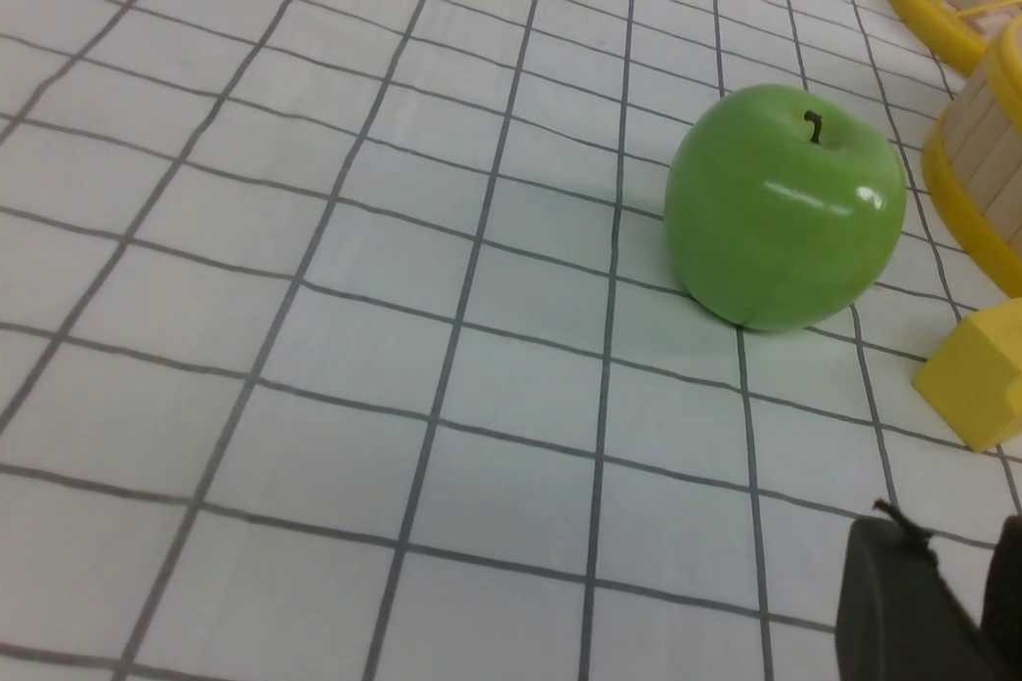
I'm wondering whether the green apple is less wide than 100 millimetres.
yes

